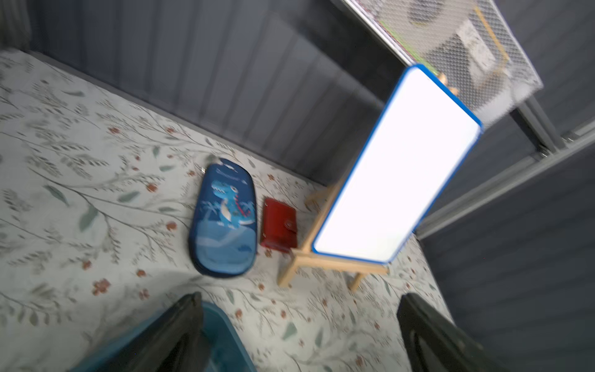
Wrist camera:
Q1. Tell me which way, left or right, the TCP should go for the blue dinosaur-print case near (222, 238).
(A) left
(B) right
A1. (A) left

Q2. The blue dinosaur-print case is how far from the camera?
(A) 8.4 inches
(B) 13.0 inches
A2. (B) 13.0 inches

